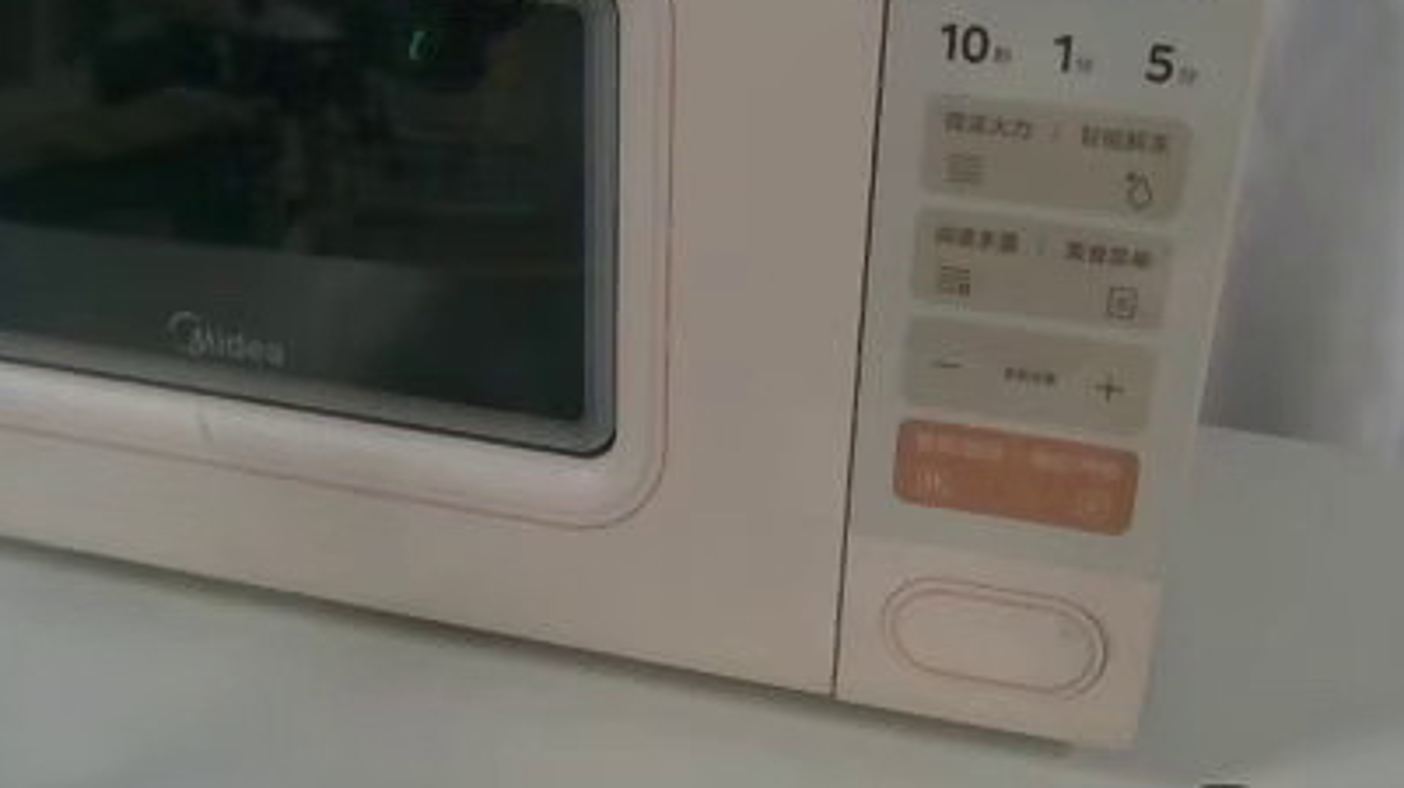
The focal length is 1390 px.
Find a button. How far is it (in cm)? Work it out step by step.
Pixel: (1010, 639)
Edge pixels: (889, 619), (1103, 654)
Size in the image = √((1103 - 889)² + (654 - 619)²) = 217 px
True size ≈ 5.6 cm
Distance from the camera = focal length × true size / size in the image = 1390 × 5.6 / 217 = 35.9 cm
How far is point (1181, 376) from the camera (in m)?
0.322
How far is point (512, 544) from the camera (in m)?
0.379
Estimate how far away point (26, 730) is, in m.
0.355
